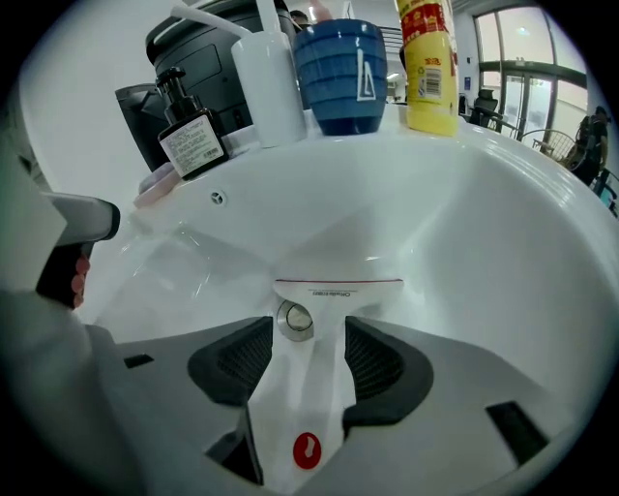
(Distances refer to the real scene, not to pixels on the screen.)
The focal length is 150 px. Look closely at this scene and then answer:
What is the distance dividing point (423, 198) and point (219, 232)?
0.257 m

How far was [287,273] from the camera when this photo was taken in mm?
196

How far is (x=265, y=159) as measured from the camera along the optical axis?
128mm

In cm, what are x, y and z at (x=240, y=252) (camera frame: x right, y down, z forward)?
(-10.0, 1.1, 20.4)

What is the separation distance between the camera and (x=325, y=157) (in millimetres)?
120

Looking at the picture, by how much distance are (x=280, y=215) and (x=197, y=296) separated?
0.615 ft

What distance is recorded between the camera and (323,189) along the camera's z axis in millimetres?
140

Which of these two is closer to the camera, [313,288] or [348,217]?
[348,217]

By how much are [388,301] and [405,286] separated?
28 millimetres

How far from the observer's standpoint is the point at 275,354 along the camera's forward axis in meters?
0.151

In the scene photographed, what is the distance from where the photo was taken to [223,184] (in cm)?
14.8

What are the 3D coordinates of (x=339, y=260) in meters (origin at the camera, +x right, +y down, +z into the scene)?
(0.041, 0.020, 0.186)

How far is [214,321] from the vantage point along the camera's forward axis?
178 millimetres

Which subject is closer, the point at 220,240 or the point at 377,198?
the point at 377,198

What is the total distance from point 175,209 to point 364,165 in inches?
9.94

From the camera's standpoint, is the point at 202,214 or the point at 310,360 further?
the point at 202,214

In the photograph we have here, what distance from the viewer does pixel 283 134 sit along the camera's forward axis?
122mm
